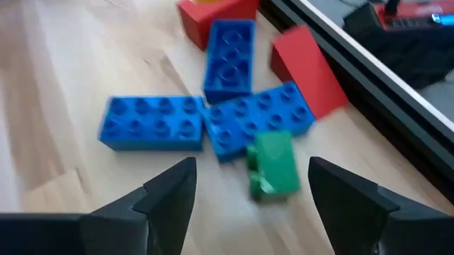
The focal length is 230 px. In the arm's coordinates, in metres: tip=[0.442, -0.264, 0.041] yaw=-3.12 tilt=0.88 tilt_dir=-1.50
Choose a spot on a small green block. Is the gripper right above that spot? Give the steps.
Small green block: pixel (273, 166)
Spot straight below the gripper: (251, 177)
Gap right in the image ≈ 0.011 m
Gap up in the image ≈ 0.004 m
Image right, in the arm's axes = (cos(yaw), sin(yaw)) = (cos(-3.12), sin(-3.12)) = (-1.000, -0.022)
Image up, in the arm's axes = (-sin(yaw), cos(yaw)) = (0.022, -1.000)
Move = gap right × image right + gap up × image up = 0.011 × (-1.000, -0.022) + 0.004 × (0.022, -1.000) = (-0.011, -0.004) m
Goal = tip + move = (0.442, -0.264) + (-0.011, -0.004) = (0.431, -0.268) m
Distance to move = √((-0.011)² + (-0.004)²) = 0.012 m
Lined up (within 0.02 m)? 0.012 < 0.02, so yes
